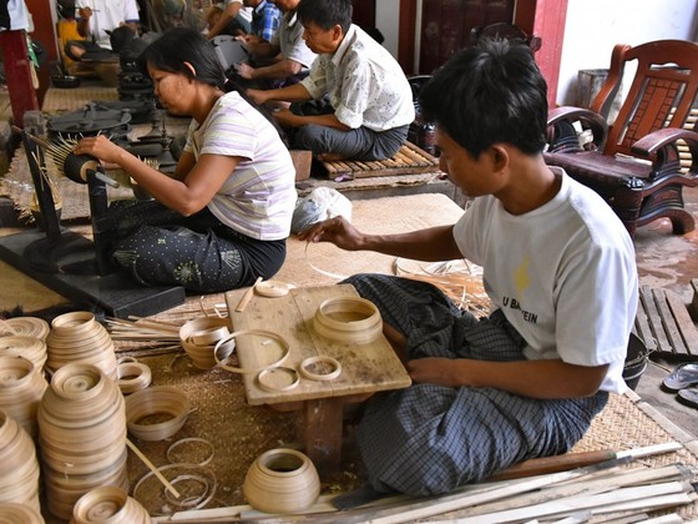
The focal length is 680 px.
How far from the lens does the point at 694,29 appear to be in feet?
22.0

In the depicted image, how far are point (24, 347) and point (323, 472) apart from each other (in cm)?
99

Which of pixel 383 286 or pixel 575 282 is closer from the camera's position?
pixel 575 282

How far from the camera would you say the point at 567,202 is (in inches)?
70.2

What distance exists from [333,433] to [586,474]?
2.51 feet

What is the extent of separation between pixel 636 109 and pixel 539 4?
135 cm

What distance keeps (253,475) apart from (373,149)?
10.6 ft

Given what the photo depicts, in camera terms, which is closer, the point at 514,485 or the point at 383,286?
the point at 514,485

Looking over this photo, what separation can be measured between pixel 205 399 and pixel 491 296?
1052 millimetres

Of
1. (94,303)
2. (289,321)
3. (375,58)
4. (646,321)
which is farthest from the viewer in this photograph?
(375,58)

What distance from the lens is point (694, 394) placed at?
10.5ft

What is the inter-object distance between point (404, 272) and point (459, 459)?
1663 mm

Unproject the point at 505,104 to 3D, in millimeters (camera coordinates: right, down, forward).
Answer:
(386, -389, 1671)

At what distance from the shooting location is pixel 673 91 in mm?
4971

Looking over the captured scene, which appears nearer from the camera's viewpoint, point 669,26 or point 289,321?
point 289,321

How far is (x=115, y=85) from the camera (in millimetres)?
7159

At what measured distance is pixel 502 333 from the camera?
2.07 meters

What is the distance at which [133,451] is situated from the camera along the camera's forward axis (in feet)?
6.66

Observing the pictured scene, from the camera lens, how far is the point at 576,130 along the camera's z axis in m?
5.69

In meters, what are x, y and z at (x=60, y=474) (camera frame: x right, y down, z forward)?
(-0.76, 0.56, 1.79)

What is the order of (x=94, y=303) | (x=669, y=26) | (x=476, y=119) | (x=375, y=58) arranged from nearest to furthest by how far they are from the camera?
(x=476, y=119) → (x=94, y=303) → (x=375, y=58) → (x=669, y=26)

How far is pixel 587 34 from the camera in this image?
6323mm

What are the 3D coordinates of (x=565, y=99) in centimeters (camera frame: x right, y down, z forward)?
(208, -156, 651)
